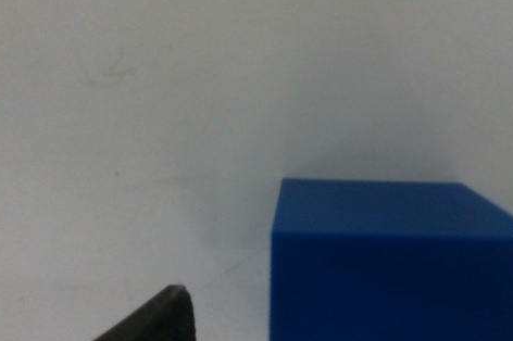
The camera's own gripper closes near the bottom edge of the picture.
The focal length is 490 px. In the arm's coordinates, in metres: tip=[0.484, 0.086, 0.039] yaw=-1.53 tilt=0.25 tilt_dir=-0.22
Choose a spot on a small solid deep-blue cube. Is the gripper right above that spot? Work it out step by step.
Small solid deep-blue cube: at (408, 263)
Where the gripper would land: (340, 326)
Gap right in the image ~ 0.011 m
Gap up in the image ~ 0.021 m
Image right, in the arm's axes = (cos(yaw), sin(yaw)) = (cos(-1.53), sin(-1.53)) = (0.041, -0.999)
Image up, in the arm's axes = (-sin(yaw), cos(yaw)) = (0.999, 0.041)
Move = gap right * image right + gap up * image up = 0.011 * (0.041, -0.999) + 0.021 * (0.999, 0.041) = (0.021, -0.010) m
New position = tip + move = (0.484, 0.086) + (0.021, -0.010) = (0.505, 0.076) m
Length of the move = sqrt(0.021**2 + (-0.010)**2) = 0.023 m
Lined up (within 0.02 m)? 0.023 >= 0.02, so no
